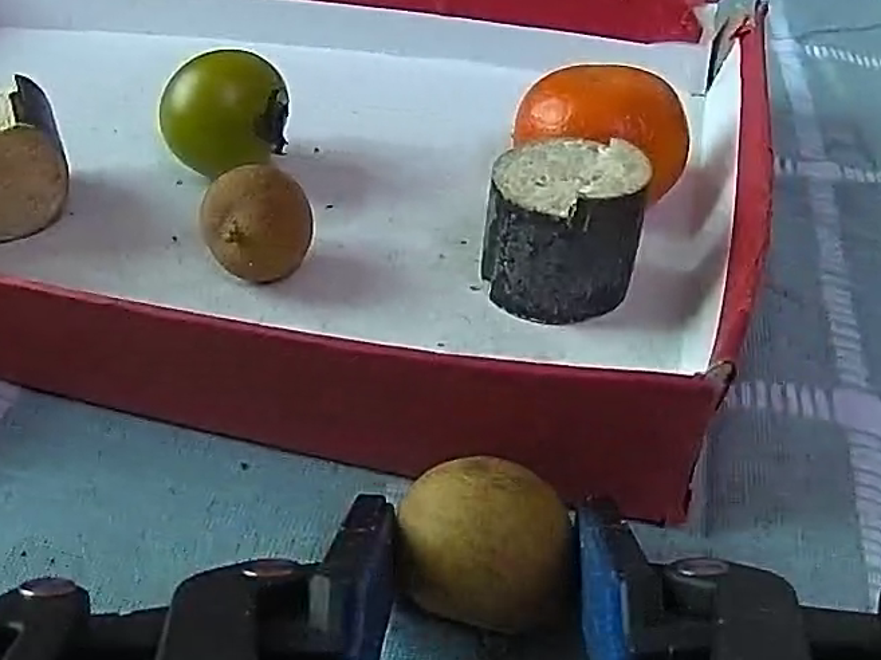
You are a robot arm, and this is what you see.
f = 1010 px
Reading the image from its left edge, does the small brown fruit seen at 259,220 come later than the orange fruit seen at 601,105?
No
In pixel coordinates with the origin at the top-left and y increasing downward, which has the larger y value: the green tomato seen at 221,112 or the small brown fruit seen at 259,220?
The small brown fruit
Would the left-right distance between the orange fruit seen at 601,105 and the small brown fruit seen at 259,220 start shrinking if the orange fruit seen at 601,105 rolled toward the right of the picture?
No
If a scanner read this picture from top to bottom, which of the green tomato seen at 221,112 or the small brown fruit seen at 259,220 would get scanned last?
The small brown fruit
